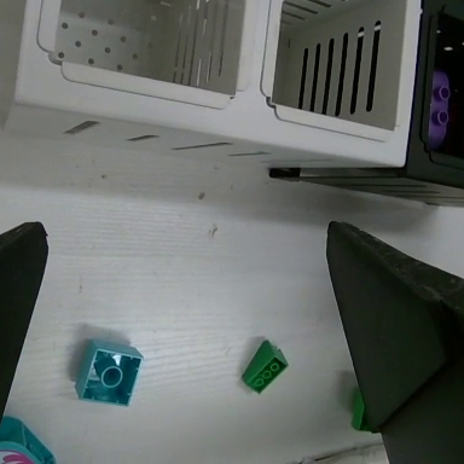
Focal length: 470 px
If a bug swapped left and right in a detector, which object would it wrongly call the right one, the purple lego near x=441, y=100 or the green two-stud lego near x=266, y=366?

The green two-stud lego

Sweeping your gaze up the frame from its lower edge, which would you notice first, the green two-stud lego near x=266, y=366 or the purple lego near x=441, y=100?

The green two-stud lego

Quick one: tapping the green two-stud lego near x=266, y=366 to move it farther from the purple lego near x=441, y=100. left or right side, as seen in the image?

Right

